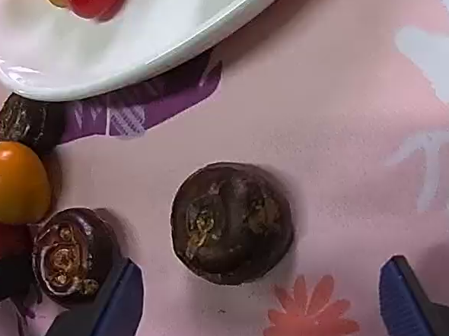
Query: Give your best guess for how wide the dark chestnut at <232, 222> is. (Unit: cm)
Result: 4.4 cm.
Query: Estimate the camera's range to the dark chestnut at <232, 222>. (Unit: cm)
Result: 15.0 cm.
